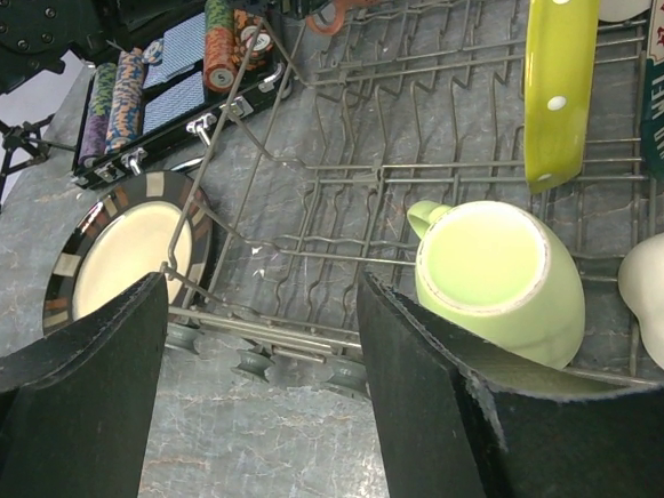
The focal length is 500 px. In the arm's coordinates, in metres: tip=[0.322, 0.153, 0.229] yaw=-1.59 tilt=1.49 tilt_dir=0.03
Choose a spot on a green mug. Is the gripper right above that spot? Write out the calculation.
Green mug: at (501, 281)
Where the gripper would land: (437, 420)
Error right in the picture ≈ 0.061 m
Error up in the picture ≈ 0.031 m
Picture right, in the arm's axes = (cos(yaw), sin(yaw)) = (cos(-1.59), sin(-1.59)) = (-0.019, -1.000)
Picture up, in the arm's axes = (-sin(yaw), cos(yaw)) = (1.000, -0.019)
Move = error right · picture right + error up · picture up = 0.061 · (-0.019, -1.000) + 0.031 · (1.000, -0.019) = (0.030, -0.062) m
Goal = tip + move = (0.322, 0.153) + (0.030, -0.062) = (0.352, 0.091) m
Length of the move = √(0.030² + (-0.062)²) = 0.069 m
Lined up (within 0.02 m)? 0.069 ≥ 0.02, so no
